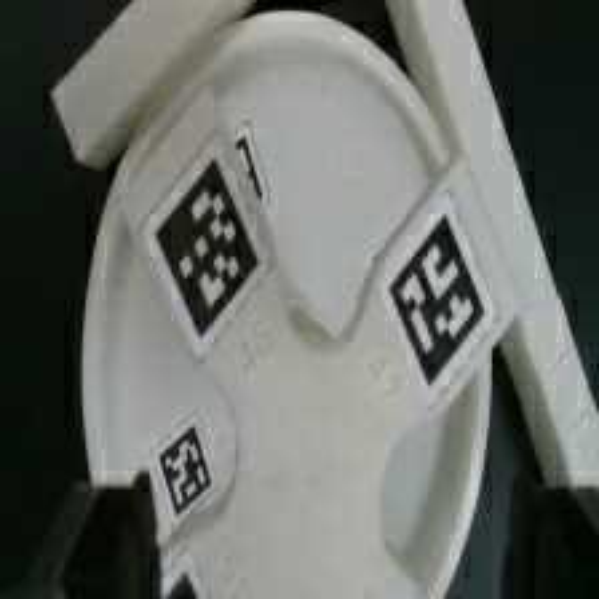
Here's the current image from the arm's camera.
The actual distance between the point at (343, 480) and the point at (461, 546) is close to 13 centimetres.
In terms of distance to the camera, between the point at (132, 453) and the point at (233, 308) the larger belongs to the point at (132, 453).
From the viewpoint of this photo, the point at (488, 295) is 12 centimetres away.
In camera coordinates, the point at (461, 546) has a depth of 21 centimetres.
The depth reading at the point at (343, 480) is 12 centimetres.
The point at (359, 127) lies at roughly 23 centimetres from the camera.
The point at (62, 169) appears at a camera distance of 22 centimetres.
